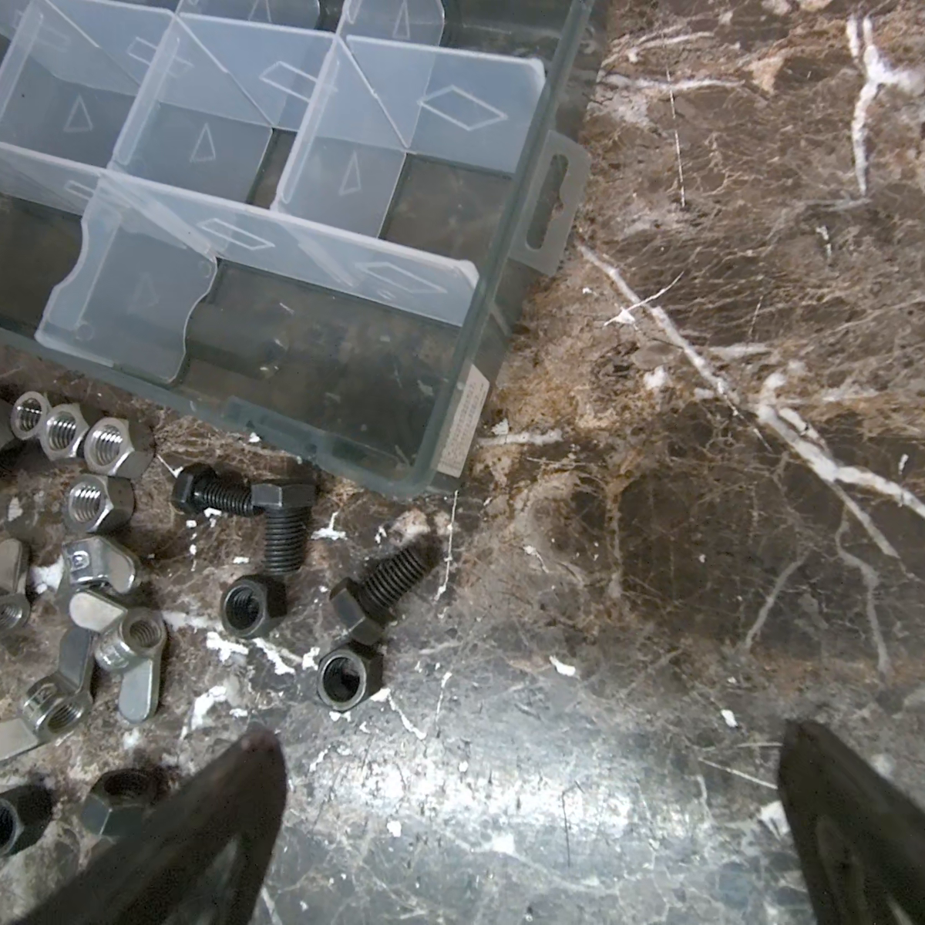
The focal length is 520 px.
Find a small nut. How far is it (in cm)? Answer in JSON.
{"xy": [101, 499], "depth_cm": 22.1}
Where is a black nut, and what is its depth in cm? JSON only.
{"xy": [19, 811], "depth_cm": 20.8}
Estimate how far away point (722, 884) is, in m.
0.167
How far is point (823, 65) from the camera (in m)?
0.203
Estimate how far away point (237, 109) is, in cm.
22.8
